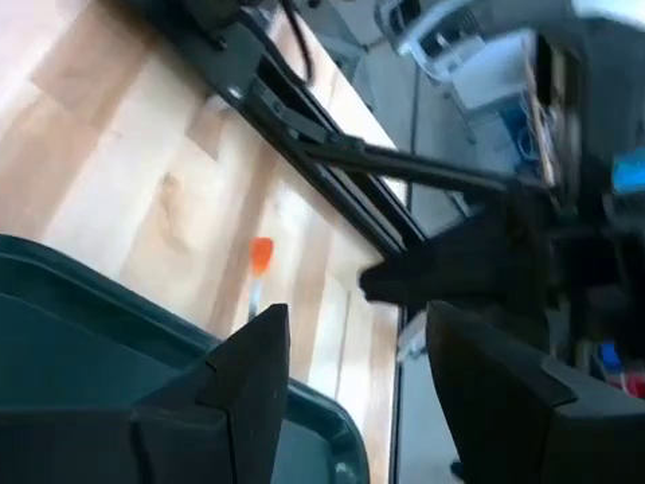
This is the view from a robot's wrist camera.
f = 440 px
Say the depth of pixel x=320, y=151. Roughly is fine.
about 38 cm
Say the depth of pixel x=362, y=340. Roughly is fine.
about 43 cm
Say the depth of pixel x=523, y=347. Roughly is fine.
about 8 cm
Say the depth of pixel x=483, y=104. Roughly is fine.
about 412 cm
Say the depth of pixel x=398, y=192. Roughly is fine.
about 55 cm
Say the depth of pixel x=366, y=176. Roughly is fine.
about 48 cm
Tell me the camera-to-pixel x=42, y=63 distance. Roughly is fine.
about 24 cm
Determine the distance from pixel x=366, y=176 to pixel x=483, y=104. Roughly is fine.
about 411 cm
